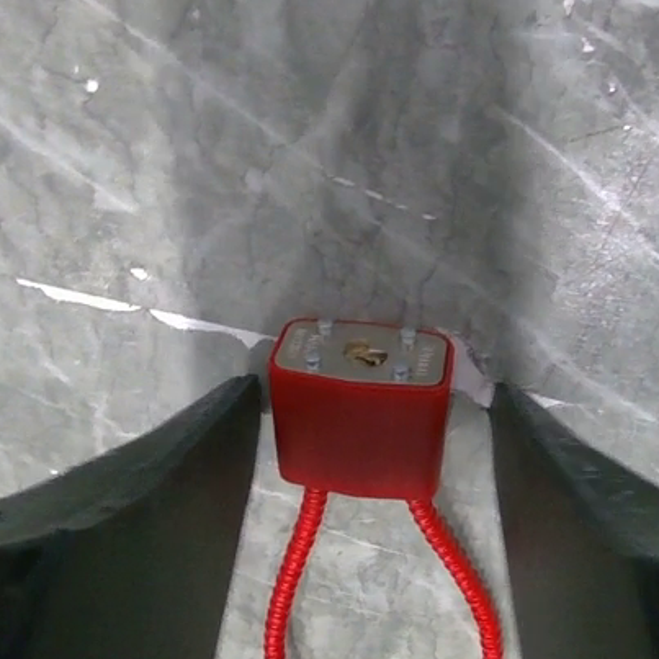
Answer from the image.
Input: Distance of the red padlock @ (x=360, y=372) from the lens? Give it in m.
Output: 0.133 metres
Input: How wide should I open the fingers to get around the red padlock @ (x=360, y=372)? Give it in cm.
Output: 3.4 centimetres
